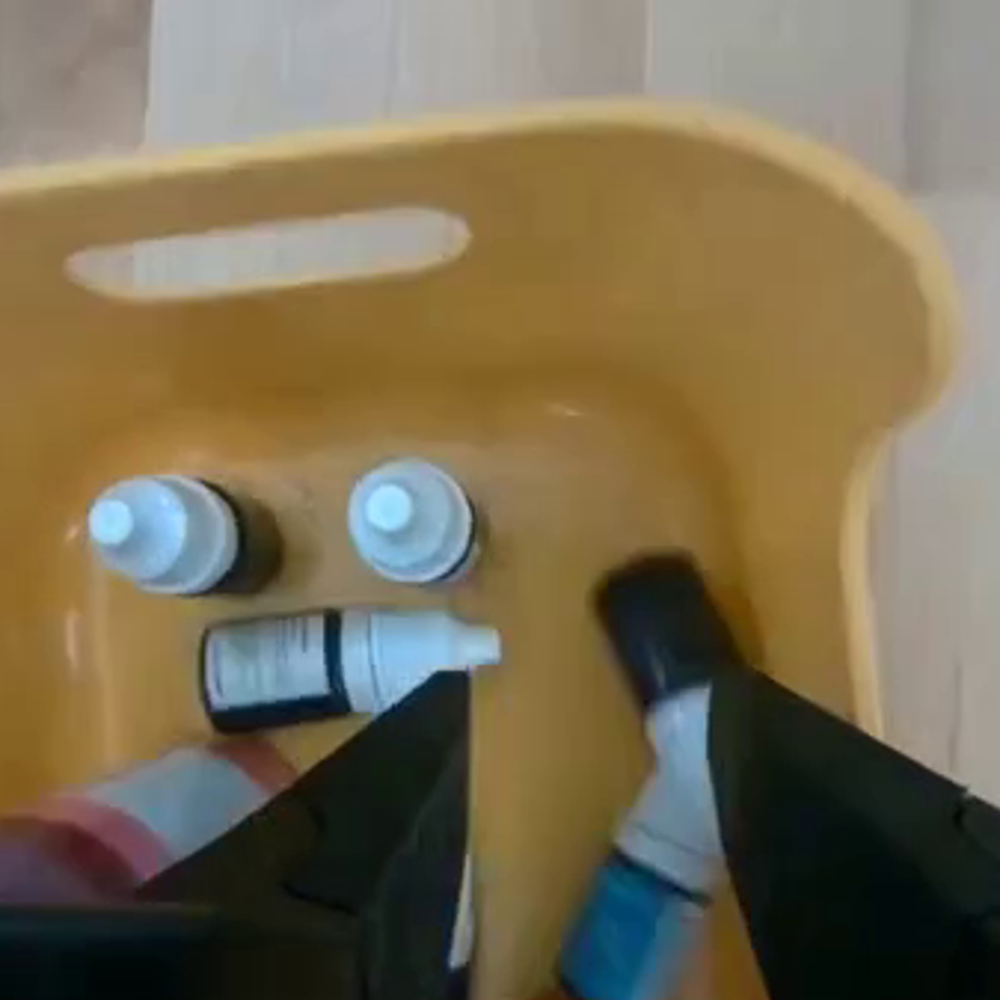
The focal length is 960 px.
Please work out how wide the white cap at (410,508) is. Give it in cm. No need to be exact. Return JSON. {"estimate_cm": 2}
